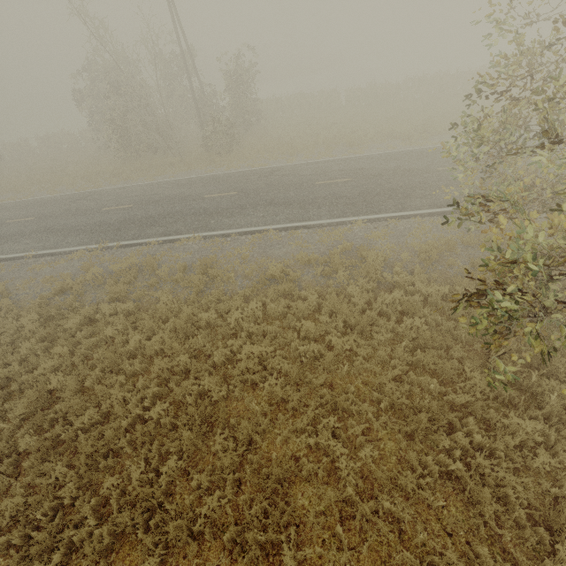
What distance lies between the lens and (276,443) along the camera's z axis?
5.98 meters

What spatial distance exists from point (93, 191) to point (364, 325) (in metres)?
19.4

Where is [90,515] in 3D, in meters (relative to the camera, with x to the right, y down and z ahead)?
(-3.57, 4.31, 5.26)

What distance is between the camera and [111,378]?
7.20 metres

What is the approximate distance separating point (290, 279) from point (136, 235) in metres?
8.07

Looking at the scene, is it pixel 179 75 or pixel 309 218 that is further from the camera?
pixel 179 75

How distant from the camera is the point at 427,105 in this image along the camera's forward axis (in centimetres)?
2322

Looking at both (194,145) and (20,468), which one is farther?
(194,145)

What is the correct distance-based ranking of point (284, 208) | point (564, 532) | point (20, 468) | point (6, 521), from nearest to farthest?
point (564, 532) < point (6, 521) < point (20, 468) < point (284, 208)

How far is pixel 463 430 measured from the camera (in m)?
5.48

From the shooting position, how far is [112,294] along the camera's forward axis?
9836 millimetres

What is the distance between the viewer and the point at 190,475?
220 inches

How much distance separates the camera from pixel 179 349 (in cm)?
750

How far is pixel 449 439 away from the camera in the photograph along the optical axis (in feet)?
18.2

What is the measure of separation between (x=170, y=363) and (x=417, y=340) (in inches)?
248

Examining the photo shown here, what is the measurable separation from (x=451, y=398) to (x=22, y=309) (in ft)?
45.7

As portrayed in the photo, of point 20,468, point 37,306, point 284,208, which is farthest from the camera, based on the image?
point 284,208

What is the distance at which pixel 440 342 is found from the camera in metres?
6.93

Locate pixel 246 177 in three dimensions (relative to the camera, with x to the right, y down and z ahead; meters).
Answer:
(-2.13, -6.12, 16.39)

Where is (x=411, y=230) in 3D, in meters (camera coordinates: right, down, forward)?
(4.87, -1.99, 10.72)

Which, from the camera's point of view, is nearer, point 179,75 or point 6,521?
point 6,521
